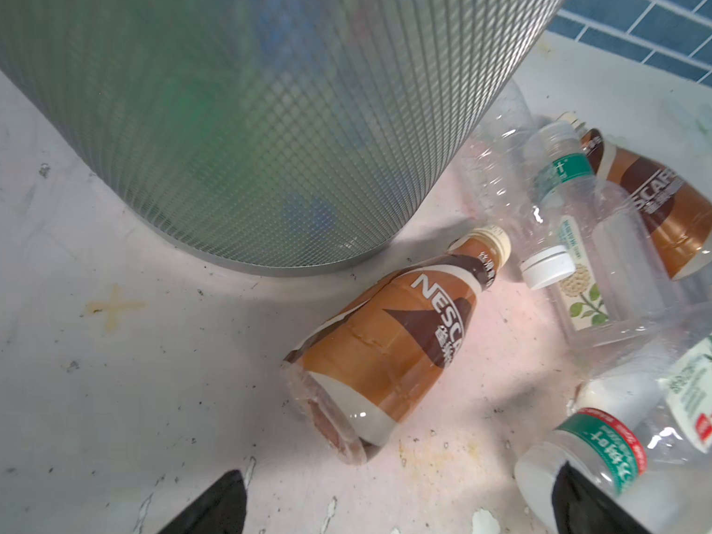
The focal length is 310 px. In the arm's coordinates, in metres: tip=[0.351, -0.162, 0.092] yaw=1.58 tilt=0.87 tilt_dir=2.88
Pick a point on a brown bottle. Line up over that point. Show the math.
Brown bottle: pixel (364, 368)
Going straight down, the gripper lands at: (346, 458)
Error right in the picture ~ -0.005 m, after correcting for the viewing angle (in raw pixels, the point is right of the landing spot)
Error up in the picture ~ 0.035 m
Picture right, in the arm's axes = (cos(yaw), sin(yaw)) = (cos(1.58), sin(1.58)) = (-0.009, 1.000)
Picture up, in the arm's axes = (-sin(yaw), cos(yaw)) = (-1.000, -0.009)
Move = error right * picture right + error up * picture up = -0.005 * (-0.009, 1.000) + 0.035 * (-1.000, -0.009) = (-0.035, -0.005) m
Goal = tip + move = (0.351, -0.162) + (-0.035, -0.005) = (0.316, -0.167) m
Distance to move = sqrt((-0.035)**2 + (-0.005)**2) = 0.035 m
Lined up already (within 0.02 m)? 0.035 >= 0.02, so no
